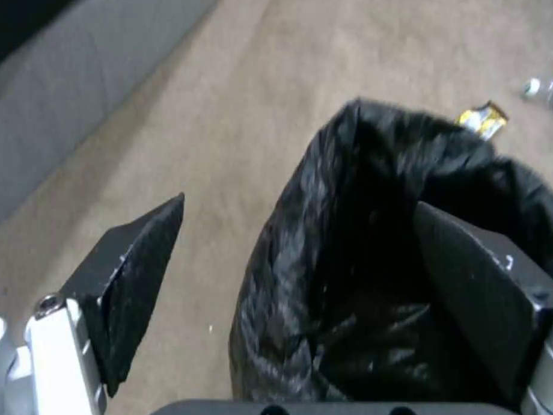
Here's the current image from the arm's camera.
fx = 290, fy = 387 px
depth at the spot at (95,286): 8.1 centimetres
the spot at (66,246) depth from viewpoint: 44.1 centimetres
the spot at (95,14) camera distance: 43.0 centimetres
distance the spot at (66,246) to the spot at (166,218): 42.9 centimetres
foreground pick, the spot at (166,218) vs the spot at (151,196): The spot at (166,218)
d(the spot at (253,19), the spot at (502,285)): 77.2 centimetres
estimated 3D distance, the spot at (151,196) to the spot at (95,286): 44.9 centimetres
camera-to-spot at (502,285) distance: 8.4 centimetres
